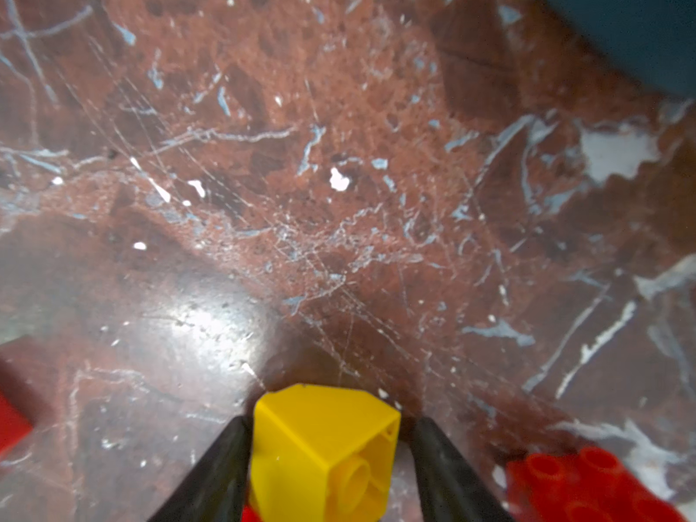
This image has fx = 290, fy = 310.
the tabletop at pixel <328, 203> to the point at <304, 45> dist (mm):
41
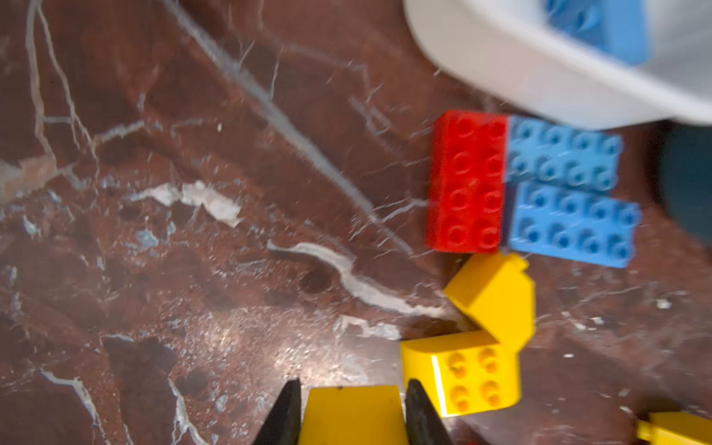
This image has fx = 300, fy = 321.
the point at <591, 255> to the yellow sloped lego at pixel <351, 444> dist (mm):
146
